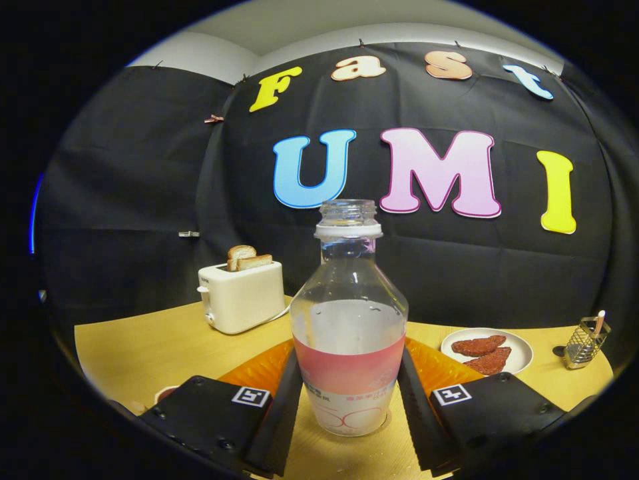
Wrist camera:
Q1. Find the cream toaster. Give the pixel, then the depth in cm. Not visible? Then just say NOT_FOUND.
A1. x=243, y=297, 45.1 cm

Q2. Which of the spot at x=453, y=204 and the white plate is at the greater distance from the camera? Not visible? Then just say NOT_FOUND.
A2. the spot at x=453, y=204

